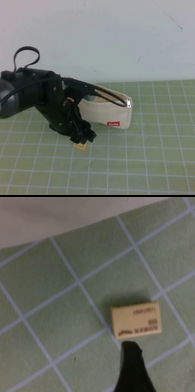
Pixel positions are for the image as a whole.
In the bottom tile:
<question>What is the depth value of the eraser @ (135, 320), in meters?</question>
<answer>Maybe 0.189 meters.</answer>
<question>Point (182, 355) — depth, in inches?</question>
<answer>7.9 inches, roughly.</answer>
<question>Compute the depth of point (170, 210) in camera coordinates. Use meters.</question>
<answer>It's 0.196 meters away.</answer>
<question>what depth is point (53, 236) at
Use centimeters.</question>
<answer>About 18.9 centimeters from the camera.</answer>
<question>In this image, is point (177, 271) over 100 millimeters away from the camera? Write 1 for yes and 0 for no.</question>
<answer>1</answer>
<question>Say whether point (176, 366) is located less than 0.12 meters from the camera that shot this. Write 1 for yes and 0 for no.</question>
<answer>0</answer>
